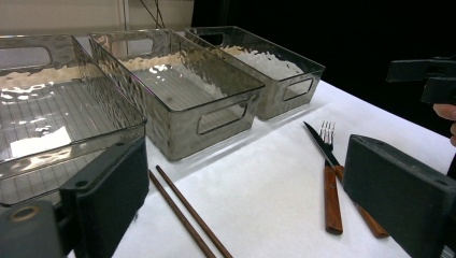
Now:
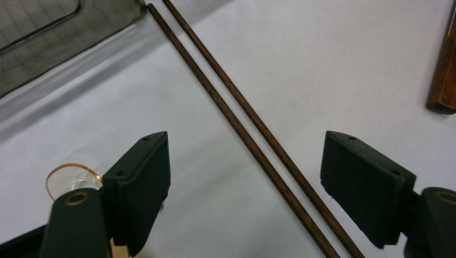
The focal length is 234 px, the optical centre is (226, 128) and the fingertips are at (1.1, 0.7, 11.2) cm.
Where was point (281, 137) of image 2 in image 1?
[234, 254]
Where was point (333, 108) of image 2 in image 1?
[268, 233]
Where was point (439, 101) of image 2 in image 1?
[330, 225]
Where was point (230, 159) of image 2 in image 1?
out of view
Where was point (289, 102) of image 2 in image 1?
[238, 229]
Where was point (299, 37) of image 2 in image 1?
[241, 190]
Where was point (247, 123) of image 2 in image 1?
[210, 244]
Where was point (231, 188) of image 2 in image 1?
out of view
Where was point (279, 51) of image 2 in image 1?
[229, 197]
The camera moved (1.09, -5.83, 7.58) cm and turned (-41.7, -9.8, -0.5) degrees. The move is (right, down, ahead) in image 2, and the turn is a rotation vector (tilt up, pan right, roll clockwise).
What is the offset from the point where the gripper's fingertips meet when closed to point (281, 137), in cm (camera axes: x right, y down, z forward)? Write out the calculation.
In image 1: (234, 254)
Lens distortion: small
Without the rotation = (234, 254) rotated by (41.7, 9.8, 0.5) degrees = (273, 73)
Shift in y = 73 - 137 = -64 px
Pixels from centre = 73 - 128 = -55 px
Depth = (focal length * move down - pixels from centre * move ahead) / shift = (234 * (-5.83) - (-55) * 7.58) / (-64) = (-1364.22 - (-416.9)) / (-64) = -947.32 / (-64) = 14.8 cm
Right of the camera = (x - centre x) * depth / focal length = (281 - 226) * 14.8 / 234 = 3.5 cm
Down from the camera = (y - centre y) * depth / focal length = (137 - 128) * 14.8 / 234 = 0.6 cm
Offset = (right, down, depth) - fingertips = (3.5, 0.6, 14.8) - (1.1, 0.7, 11.2) = (2.4, -0.1, 3.6) cm
Between the fingers? no
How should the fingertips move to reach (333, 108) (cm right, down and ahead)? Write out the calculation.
In image 1: (268, 233)
Lens distortion: small
Without the rotation = (268, 233) rotated by (41.7, 9.8, 0.5) degrees = (310, 55)
Shift in y = 55 - 108 = -53 px
Pixels from centre = 55 - 128 = -73 px
Depth = (focal length * move down - pixels from centre * move ahead) / shift = (234 * (-5.83) - (-73) * 7.58) / (-53) = (-1364.22 - (-553.34)) / (-53) = -810.88 / (-53) = 15.3 cm
Right of the camera = (x - centre x) * depth / focal length = (333 - 226) * 15.3 / 234 = 7.0 cm
Down from the camera = (y - centre y) * depth / focal length = (108 - 128) * 15.3 / 234 = -1.3 cm
Offset = (right, down, depth) - fingertips = (7.0, -1.3, 15.3) - (1.1, 0.7, 11.2) = (5.9, -2.0, 4.1) cm
Between the fingers? no
